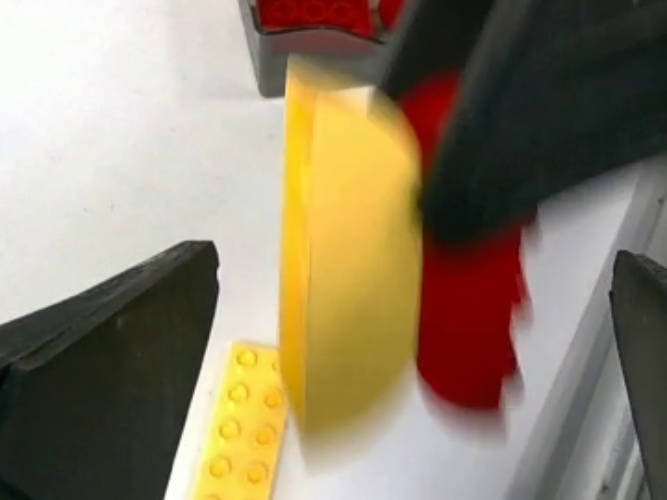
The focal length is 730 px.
How long is the yellow block at (351, 280), measured along its longest visible side (mm)? Tell me briefly.
Somewhere around 54 mm.
The yellow block at (351, 280) width (mm)? Tell me briefly.
About 22 mm, judging by the image.
How far is the yellow block at (351, 280) from the red block at (288, 6) (mm)? Tell me briefly.
319 mm
Can you tell how far the red block at (288, 6) is from the camera (mm)? Tell me briefly.
Roughly 406 mm from the viewpoint.
